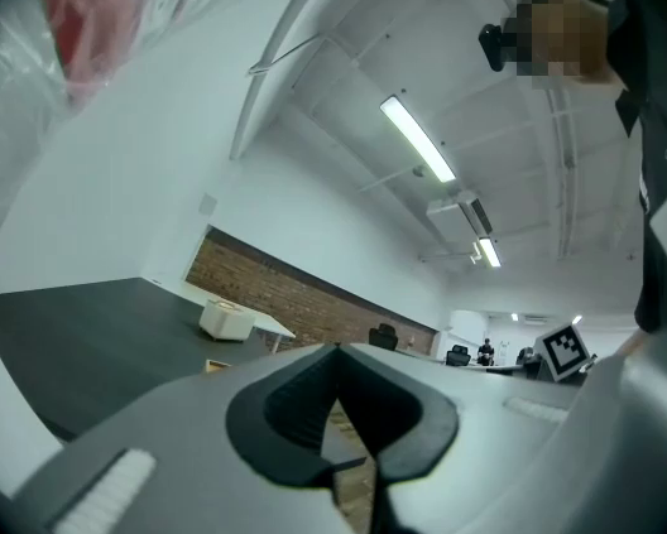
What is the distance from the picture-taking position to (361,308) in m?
3.153

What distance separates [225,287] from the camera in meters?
2.012

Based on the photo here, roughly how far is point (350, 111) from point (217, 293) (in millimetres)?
2663

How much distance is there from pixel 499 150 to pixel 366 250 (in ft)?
7.863

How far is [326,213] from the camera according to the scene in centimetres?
265.2

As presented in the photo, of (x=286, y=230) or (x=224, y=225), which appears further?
(x=286, y=230)

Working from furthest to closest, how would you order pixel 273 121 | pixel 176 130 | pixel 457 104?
1. pixel 273 121
2. pixel 457 104
3. pixel 176 130

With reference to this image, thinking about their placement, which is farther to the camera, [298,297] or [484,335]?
[484,335]

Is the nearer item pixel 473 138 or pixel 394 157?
pixel 473 138

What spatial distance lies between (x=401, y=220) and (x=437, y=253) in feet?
4.258

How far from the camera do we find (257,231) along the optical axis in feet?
6.939

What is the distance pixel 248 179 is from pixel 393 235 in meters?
2.636

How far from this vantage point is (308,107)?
1923 millimetres

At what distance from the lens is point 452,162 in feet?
7.146

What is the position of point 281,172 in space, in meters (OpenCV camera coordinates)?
(-0.684, -1.223, 2.259)

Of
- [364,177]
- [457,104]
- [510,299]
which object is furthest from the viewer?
[510,299]

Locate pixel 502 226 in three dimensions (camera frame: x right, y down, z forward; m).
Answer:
(3.195, -0.727, 2.863)

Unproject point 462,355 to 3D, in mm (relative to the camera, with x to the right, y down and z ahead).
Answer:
(2589, 1817, 3247)

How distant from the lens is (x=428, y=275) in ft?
13.839

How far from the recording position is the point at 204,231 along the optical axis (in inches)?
68.55

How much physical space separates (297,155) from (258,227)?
118.2 centimetres

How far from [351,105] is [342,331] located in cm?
312.8

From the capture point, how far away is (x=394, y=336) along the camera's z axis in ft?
7.986
